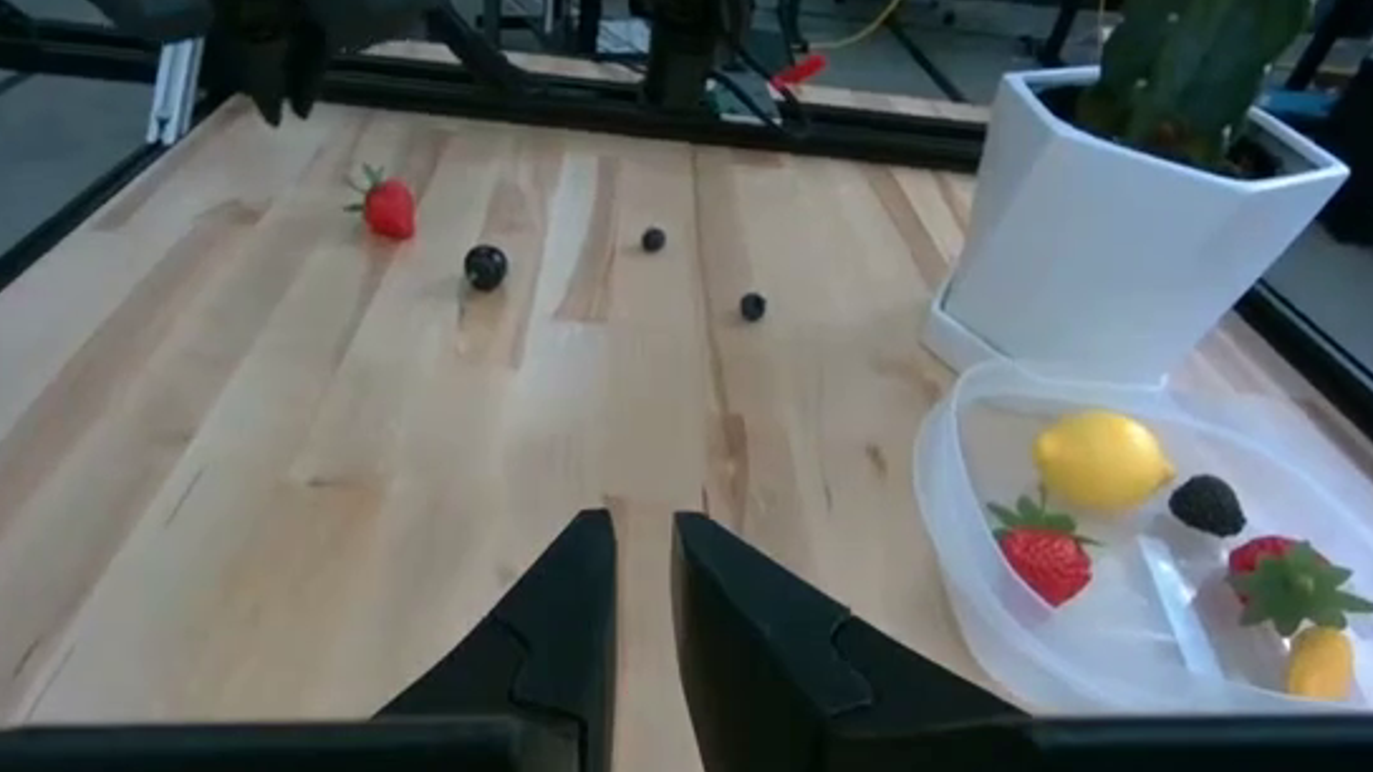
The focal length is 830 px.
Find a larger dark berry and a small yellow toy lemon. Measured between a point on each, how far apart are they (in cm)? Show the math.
Larger dark berry: pixel (1207, 510), depth ≈ 34.9 cm
Small yellow toy lemon: pixel (1096, 450), depth ≈ 34.6 cm
Offset across the image ≈ 5.7 cm
Depth offset = 34.9 − 34.6 = 0.3 cm
Straight-line distance = √(offset across the image² + depth offset²) = √(5.7² + 0.3²) = 5.7 cm
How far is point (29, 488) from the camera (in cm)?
32.2
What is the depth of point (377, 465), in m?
0.351
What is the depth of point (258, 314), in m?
0.429
